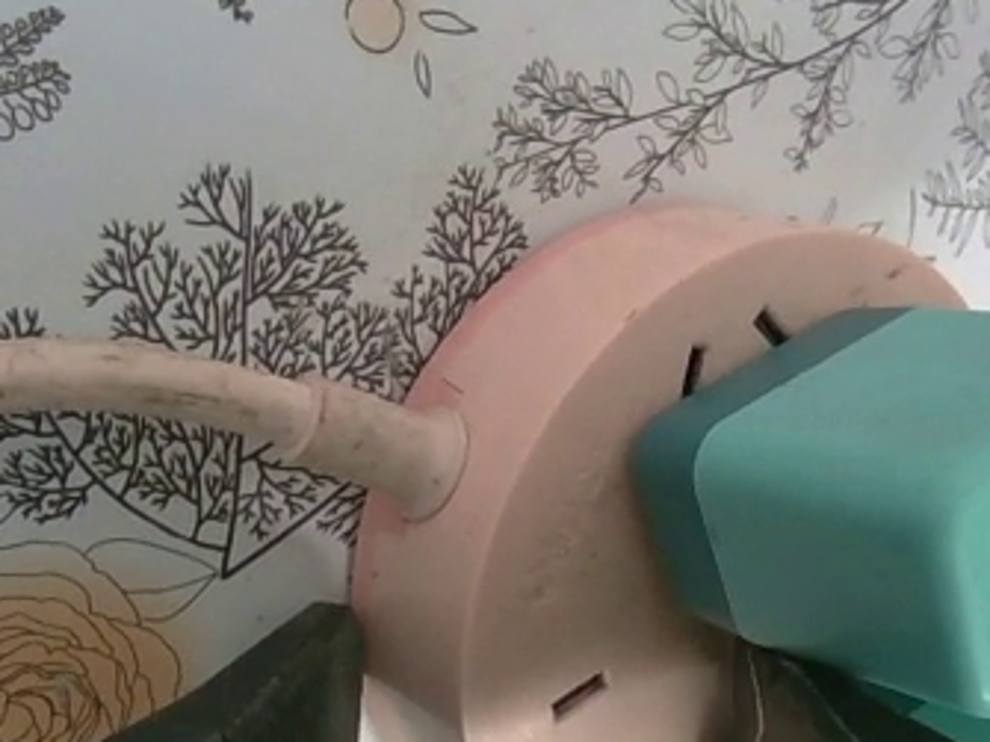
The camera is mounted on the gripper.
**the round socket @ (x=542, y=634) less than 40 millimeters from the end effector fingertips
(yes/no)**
Yes

